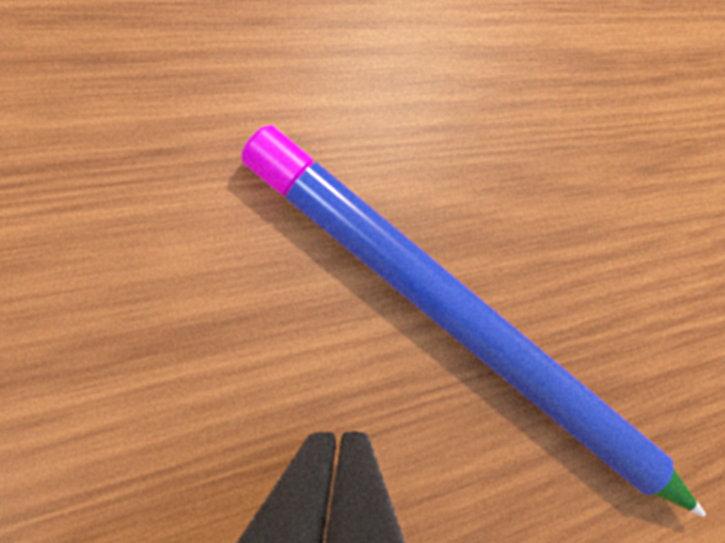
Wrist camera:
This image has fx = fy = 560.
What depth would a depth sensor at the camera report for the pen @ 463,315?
I'd say 0.12 m.
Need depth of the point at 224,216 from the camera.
Roughly 0.12 m.
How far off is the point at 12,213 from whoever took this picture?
0.11 m or so.
